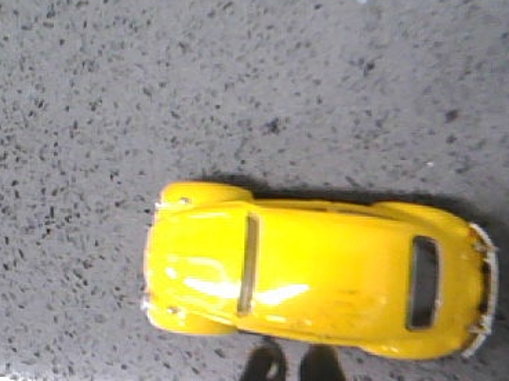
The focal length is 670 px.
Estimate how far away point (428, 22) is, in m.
0.23
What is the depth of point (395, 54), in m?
0.23
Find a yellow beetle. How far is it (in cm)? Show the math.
Position in the image: (393, 280)
Opposite edges: (147, 252), (495, 291)
Size in pixels = √((495 - 147)² + (291 - 252)²) = 350 px
Actual size ≈ 10.9 cm
Depth = focal length · actual size / size in pixels = 670 · 10.9 / 350 = 20.9 cm
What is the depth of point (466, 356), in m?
0.22
